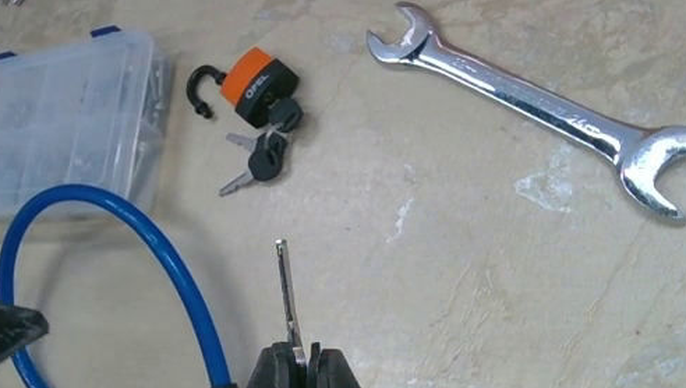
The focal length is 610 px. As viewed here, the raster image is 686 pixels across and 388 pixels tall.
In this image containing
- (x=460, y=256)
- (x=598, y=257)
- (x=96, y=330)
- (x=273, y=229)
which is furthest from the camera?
(x=96, y=330)

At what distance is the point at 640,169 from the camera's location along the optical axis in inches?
12.36

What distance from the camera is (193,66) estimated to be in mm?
473

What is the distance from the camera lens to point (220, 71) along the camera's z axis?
446 mm

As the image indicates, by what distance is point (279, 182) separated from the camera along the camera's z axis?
40.8 cm

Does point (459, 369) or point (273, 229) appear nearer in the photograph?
point (459, 369)

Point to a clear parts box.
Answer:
(62, 122)

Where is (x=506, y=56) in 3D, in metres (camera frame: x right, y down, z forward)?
(0.097, -0.081, 0.371)

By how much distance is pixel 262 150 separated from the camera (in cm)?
40.5

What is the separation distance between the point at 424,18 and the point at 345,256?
0.16 meters

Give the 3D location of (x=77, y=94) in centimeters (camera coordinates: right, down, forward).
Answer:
(-20.2, -7.6, 45.7)

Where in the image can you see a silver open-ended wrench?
(550, 110)

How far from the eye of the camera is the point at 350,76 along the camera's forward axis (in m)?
0.41

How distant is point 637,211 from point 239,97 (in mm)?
254

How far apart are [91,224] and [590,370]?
36.7cm

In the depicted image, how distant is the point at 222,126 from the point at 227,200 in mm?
59

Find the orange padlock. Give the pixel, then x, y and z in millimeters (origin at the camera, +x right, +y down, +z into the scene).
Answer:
[260, 81], at (-56, -74, 409)

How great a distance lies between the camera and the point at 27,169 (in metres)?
0.46

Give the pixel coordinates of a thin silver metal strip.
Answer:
(286,293)

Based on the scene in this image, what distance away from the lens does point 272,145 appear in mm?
404

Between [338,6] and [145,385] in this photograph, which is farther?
[338,6]
